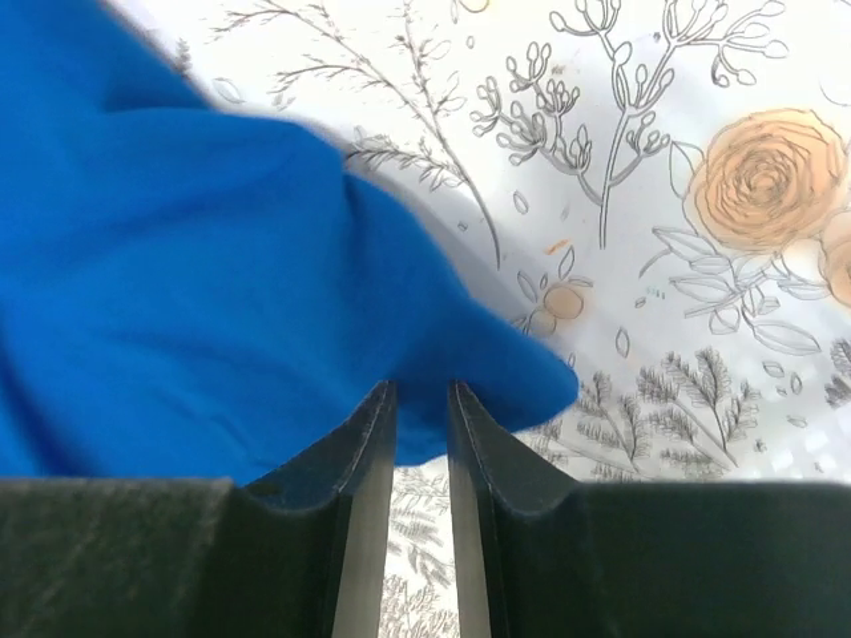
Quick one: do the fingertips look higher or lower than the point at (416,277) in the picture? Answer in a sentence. The fingertips are lower in the picture.
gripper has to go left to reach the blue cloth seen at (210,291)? Yes.
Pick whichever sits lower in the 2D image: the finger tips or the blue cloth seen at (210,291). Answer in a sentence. The finger tips are lower in the 2D image.
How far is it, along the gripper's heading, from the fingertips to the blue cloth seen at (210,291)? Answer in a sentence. Projected onto the approach axis, the distance from the fingertips to the blue cloth seen at (210,291) comes to 0.047 m.
